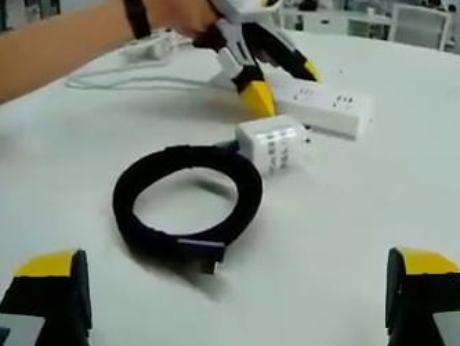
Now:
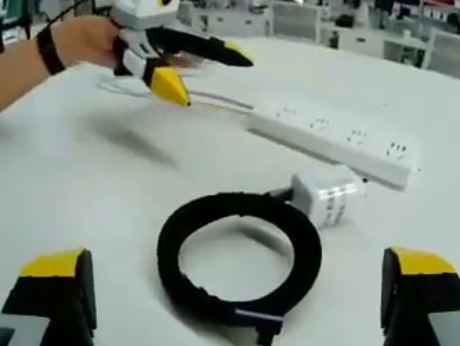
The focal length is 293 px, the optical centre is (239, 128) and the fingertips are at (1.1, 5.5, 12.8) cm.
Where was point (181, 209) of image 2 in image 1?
[133, 166]
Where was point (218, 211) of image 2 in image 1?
[169, 166]
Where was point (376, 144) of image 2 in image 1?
[323, 99]
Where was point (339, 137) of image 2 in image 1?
[285, 96]
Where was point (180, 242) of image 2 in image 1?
[134, 196]
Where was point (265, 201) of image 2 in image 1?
[211, 152]
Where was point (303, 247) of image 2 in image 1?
[244, 185]
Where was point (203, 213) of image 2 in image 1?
[154, 169]
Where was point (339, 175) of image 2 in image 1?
[280, 122]
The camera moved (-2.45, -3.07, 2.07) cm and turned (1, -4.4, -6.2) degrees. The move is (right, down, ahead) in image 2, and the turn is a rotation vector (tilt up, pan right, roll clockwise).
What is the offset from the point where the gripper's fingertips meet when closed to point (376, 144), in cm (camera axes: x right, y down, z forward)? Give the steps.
In image 1: (323, 99)
Lens distortion: too large to triangulate
Depth by eye ~ 27.5 cm
Right of the camera ~ 13.9 cm
Down from the camera ~ 1.6 cm
Offset = (right, down, depth) - fingertips = (13.9, 1.6, 27.5) - (1.1, 5.5, 12.8) = (12.8, -3.9, 14.7) cm
Is that point where the fingertips would close? no
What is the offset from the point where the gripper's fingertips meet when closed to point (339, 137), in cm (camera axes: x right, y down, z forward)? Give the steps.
In image 1: (285, 96)
Lens distortion: small
Corrected for the turn = (285, 96) rotated by (-1, 4.4, 6.2) degrees = (311, 107)
Shift in y = 107 - 137 = -30 px
Pixels from centre = 107 - 128 = -21 px
Depth = (focal length * move down - pixels from centre * move ahead) / shift = (293 * (-3.07) - (-21) * 2.07) / (-30) = (-899.51 - (-43.47)) / (-30) = -856.04 / (-30) = 28.5 cm
Right of the camera ~ 10.1 cm
Down from the camera ~ 0.9 cm
Offset = (right, down, depth) - fingertips = (10.1, 0.9, 28.5) - (1.1, 5.5, 12.8) = (9.0, -4.6, 15.7) cm
Is that point where the fingertips would close? no
